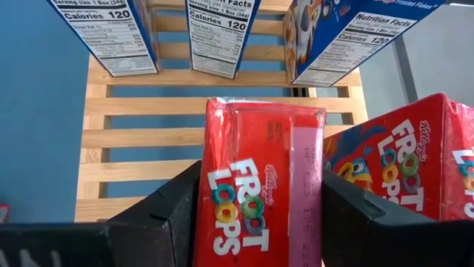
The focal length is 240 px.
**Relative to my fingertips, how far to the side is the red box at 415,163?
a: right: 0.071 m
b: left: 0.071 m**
a

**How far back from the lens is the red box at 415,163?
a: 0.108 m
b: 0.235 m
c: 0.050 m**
a

